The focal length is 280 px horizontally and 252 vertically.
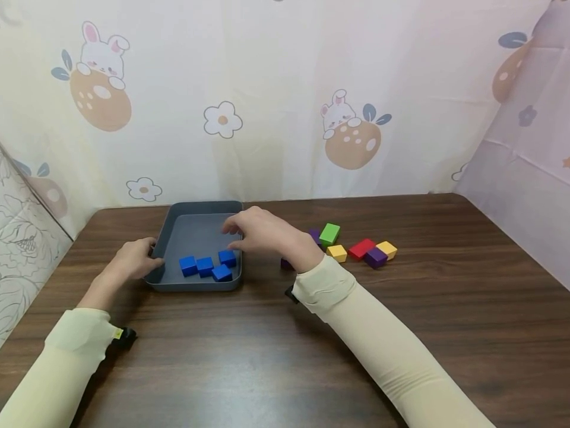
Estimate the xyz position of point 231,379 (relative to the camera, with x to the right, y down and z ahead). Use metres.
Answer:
(-0.079, 0.272, 0.402)

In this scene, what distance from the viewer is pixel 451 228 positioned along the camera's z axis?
27.27 inches

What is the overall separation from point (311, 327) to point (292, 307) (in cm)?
4.8

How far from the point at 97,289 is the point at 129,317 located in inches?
3.98

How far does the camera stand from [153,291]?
52.0 cm

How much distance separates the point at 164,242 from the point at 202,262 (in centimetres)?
13.0

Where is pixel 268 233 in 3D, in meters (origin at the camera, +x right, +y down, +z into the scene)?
(-0.025, 0.032, 0.415)

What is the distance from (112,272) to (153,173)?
32.4cm

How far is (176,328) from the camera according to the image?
17.98 inches

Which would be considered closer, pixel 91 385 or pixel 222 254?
pixel 91 385

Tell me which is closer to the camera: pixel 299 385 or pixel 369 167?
pixel 299 385

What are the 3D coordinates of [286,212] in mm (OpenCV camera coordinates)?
(3, -4, 710)

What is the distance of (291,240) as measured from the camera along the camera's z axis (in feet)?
1.349

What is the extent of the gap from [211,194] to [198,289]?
11.97 inches

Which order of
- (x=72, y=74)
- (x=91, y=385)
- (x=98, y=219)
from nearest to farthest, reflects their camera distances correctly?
(x=91, y=385) → (x=72, y=74) → (x=98, y=219)

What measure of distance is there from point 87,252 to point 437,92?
0.853 meters

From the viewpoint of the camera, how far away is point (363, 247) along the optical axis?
607mm

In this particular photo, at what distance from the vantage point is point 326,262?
395mm

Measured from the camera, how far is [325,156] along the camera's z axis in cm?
71.1

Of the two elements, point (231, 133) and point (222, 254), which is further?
point (231, 133)

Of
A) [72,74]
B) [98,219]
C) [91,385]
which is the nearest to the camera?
[91,385]

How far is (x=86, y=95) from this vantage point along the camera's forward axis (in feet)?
1.673

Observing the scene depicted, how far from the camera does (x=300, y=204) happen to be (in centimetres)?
75.0
